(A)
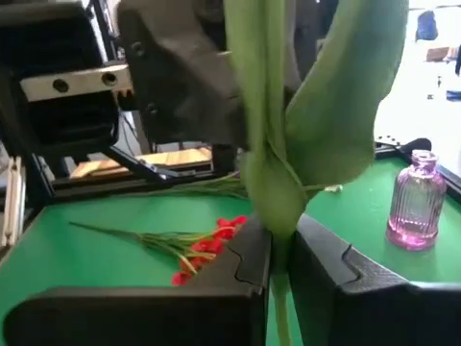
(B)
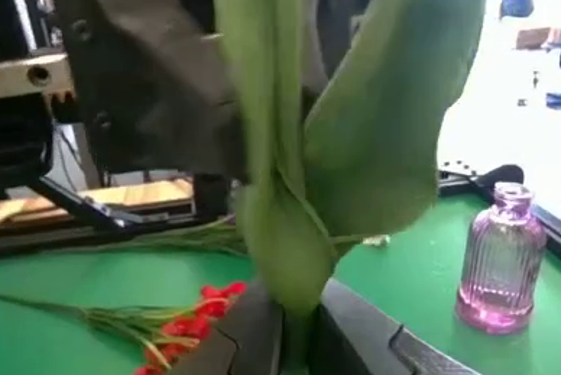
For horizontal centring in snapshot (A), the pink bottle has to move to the left.
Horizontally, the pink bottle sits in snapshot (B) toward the right.
